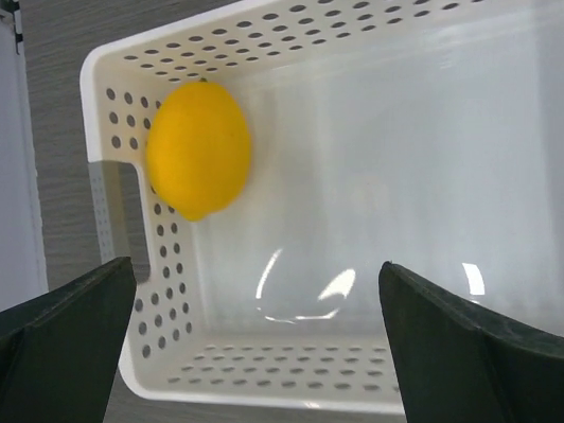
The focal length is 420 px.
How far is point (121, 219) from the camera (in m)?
0.26
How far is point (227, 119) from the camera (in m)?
0.25
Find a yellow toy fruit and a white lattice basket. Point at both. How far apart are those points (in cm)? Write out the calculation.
Yellow toy fruit: pixel (199, 146), depth ≈ 24.4 cm
White lattice basket: pixel (418, 101), depth ≈ 25.6 cm
Offset across the image ≈ 13.7 cm
Depth offset = 25.6 − 24.4 = 1.2 cm
Straight-line distance = √(offset across the image² + depth offset²) = √(13.7² + 1.2²) = 13.8 cm
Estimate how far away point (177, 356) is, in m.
0.28
